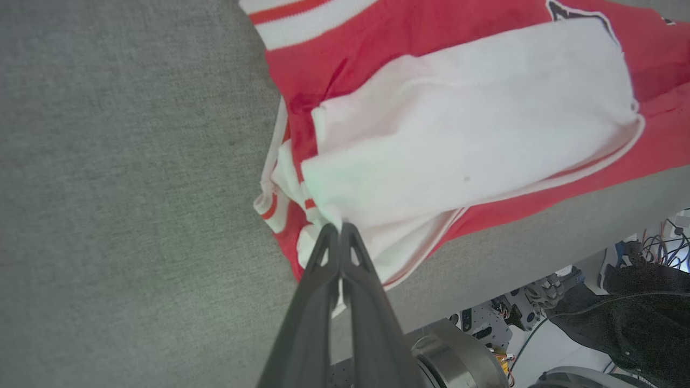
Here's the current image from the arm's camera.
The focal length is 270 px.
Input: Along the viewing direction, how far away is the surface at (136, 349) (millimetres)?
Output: roughly 144 mm
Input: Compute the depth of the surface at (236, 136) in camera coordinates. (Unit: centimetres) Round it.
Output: roughly 13 cm
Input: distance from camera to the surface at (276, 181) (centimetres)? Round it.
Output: roughly 14 cm
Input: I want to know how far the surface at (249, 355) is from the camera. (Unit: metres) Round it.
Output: roughly 0.16 m
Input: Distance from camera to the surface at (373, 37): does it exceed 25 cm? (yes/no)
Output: no
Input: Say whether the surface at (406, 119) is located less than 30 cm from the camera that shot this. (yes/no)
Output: yes
